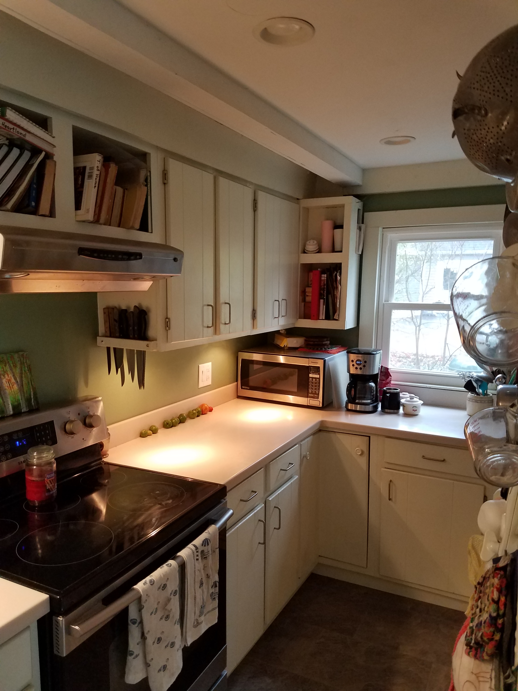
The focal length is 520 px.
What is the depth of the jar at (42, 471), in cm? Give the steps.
Opposite edges: (39, 445), (40, 504)
Real size parallel to the image plane ≈ 19.1 cm
Size in pixels = √((40 - 39)² + (504 - 445)²) = 59 px
Depth = focal length × real size / size in pixels = 520 × 19.1 / 59 = 168.3 cm
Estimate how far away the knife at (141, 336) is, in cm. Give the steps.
Opposite edges: (142, 309), (140, 388)
Real size parallel to the image plane ≈ 31.1 cm
Size in pixels = √((142 - 140)² + (388 - 309)²) = 79 px
Depth = focal length × real size / size in pixels = 520 × 31.1 / 79 = 204.7 cm
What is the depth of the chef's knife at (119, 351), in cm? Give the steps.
Opposite edges: (117, 308), (121, 385)
Real size parallel to the image plane ≈ 31.9 cm
Size in pixels = √((121 - 117)² + (385 - 308)²) = 77 px
Depth = focal length × real size / size in pixels = 520 × 31.9 / 77 = 215.4 cm
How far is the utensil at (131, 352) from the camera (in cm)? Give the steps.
Opposite edges: (132, 311), (132, 382)
Real size parallel to the image plane ≈ 29.2 cm
Size in pixels = 382 - 311 = 71 px
Depth = focal length × real size / size in pixels = 520 × 29.2 / 71 = 213.9 cm
